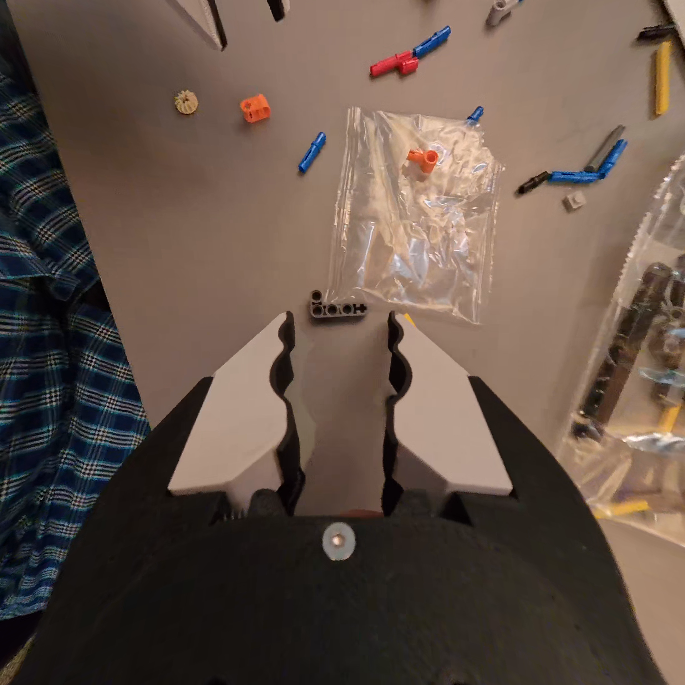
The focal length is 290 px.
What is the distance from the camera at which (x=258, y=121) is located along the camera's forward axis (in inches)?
6.64

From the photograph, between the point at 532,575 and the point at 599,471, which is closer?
the point at 532,575

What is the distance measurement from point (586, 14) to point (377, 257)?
0.187 m

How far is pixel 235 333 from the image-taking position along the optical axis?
0.532ft

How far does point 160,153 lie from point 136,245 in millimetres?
57

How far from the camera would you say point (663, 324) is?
15.0 cm

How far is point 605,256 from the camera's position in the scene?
0.159m

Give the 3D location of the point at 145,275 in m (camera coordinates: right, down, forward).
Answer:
(-0.114, -0.038, 0.165)

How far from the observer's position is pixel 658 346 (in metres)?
0.150

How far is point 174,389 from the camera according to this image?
0.528 feet

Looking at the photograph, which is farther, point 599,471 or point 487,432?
point 599,471

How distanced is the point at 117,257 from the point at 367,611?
20.3 centimetres

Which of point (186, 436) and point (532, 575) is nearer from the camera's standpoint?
point (532, 575)

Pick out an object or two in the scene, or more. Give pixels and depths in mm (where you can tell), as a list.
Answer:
- grey L-shaped beam (335, 307): 155 mm
- crumpled clear bag (415, 237)

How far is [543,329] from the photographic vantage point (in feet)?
0.517

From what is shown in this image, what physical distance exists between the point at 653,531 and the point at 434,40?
287 millimetres

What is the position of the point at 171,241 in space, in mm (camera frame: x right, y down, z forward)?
(-99, -58, 166)

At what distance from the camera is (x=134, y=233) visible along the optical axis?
0.167 metres
